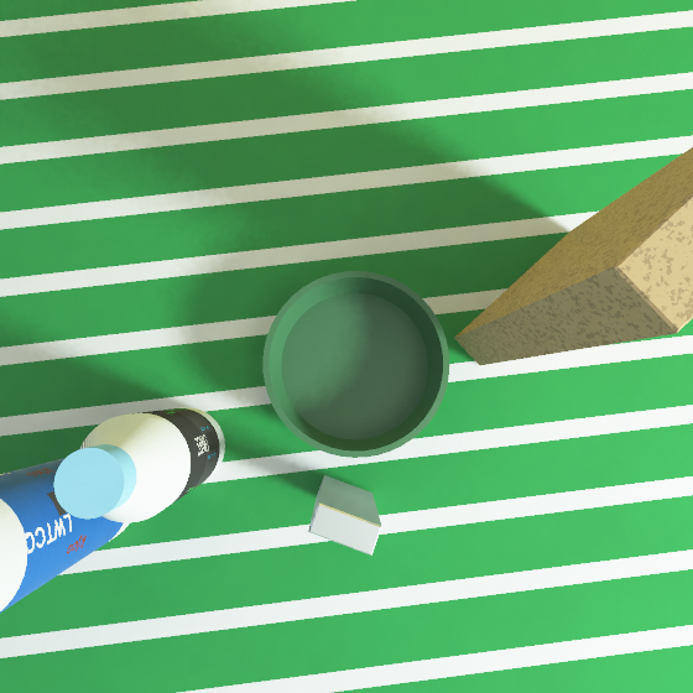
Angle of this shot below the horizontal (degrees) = 85
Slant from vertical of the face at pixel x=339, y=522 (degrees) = 90
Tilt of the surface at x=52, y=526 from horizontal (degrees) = 90
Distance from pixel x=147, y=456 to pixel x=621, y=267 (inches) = 8
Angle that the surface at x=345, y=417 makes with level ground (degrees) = 0
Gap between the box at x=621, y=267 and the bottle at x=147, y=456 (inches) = 7
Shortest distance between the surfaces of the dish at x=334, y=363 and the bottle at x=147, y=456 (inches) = 2
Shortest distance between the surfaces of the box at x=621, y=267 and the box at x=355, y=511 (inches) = 5
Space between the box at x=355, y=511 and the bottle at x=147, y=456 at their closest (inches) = 3
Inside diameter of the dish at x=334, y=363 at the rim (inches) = 4
